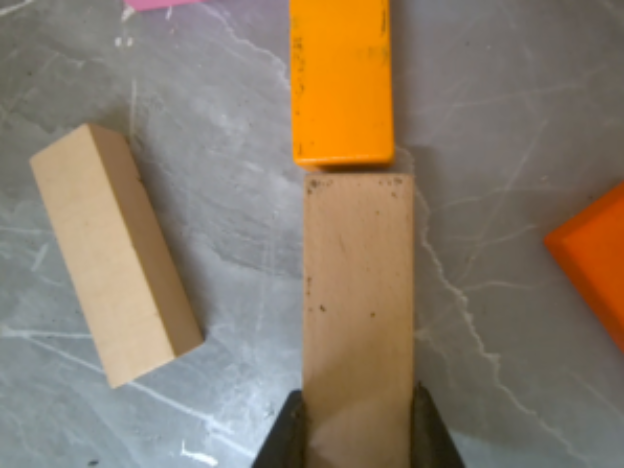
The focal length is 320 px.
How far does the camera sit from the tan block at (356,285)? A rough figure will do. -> 8 cm
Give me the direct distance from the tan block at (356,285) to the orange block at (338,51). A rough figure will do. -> 6 cm
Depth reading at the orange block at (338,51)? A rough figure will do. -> 9 cm
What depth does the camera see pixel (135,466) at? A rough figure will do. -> 12 cm
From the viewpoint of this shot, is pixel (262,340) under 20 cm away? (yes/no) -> yes
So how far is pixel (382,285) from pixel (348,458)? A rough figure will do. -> 4 cm
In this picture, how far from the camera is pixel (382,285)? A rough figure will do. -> 8 cm
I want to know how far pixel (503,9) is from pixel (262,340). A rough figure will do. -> 12 cm
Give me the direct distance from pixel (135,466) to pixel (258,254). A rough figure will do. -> 8 cm
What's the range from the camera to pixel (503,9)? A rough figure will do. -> 9 cm
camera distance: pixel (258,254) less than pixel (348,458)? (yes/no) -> no
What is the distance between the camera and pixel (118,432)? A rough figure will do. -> 13 cm
